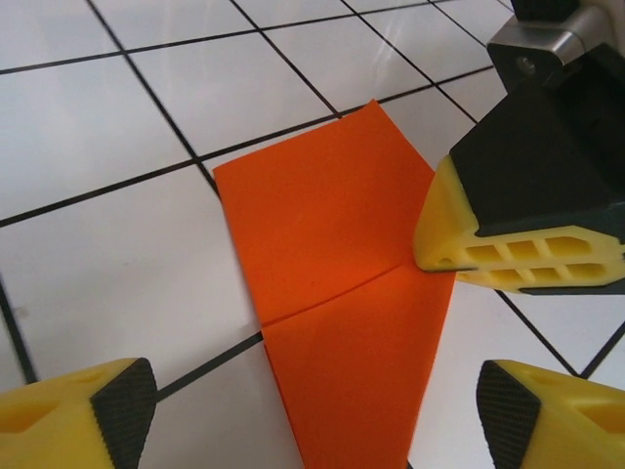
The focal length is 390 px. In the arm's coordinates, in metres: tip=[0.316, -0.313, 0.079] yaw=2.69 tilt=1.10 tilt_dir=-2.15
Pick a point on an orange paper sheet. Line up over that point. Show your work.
Orange paper sheet: pixel (322, 205)
Where the gripper would land: (272, 425)
Gap right in the image ≈ 0.018 m
Gap up in the image ≈ 0.107 m
Image right, in the arm's axes = (cos(yaw), sin(yaw)) = (cos(2.69), sin(2.69)) = (-0.900, 0.436)
Image up, in the arm's axes = (-sin(yaw), cos(yaw)) = (-0.436, -0.900)
Move = gap right × image right + gap up × image up = 0.018 × (-0.900, 0.436) + 0.107 × (-0.436, -0.900) = (-0.063, -0.088) m
New position = tip + move = (0.316, -0.313) + (-0.063, -0.088) = (0.253, -0.401) m
Distance to move = √((-0.063)² + (-0.088)²) = 0.108 m
Already lined up (within 0.02 m)? 0.108 ≥ 0.02, so no
